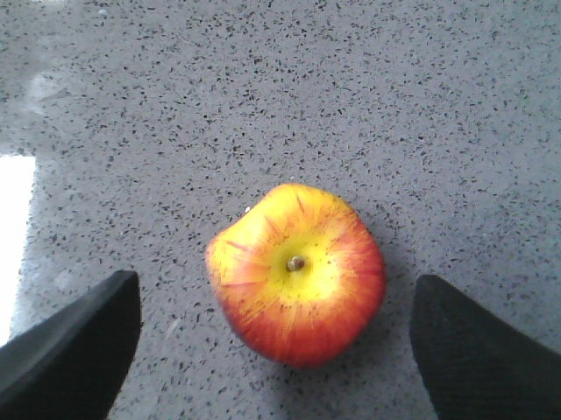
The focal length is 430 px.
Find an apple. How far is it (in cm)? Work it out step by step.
Pixel: (296, 276)
Endpoints: (246, 213), (352, 341)
Apparent size = √((352 - 246)² + (341 - 213)²) = 166 px
Actual size ≈ 5.9 cm
Depth = focal length × actual size / apparent size = 430 × 5.9 / 166 = 15.3 cm
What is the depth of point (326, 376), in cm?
20.3
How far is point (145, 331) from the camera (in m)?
0.200
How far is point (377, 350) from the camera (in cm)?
20.9
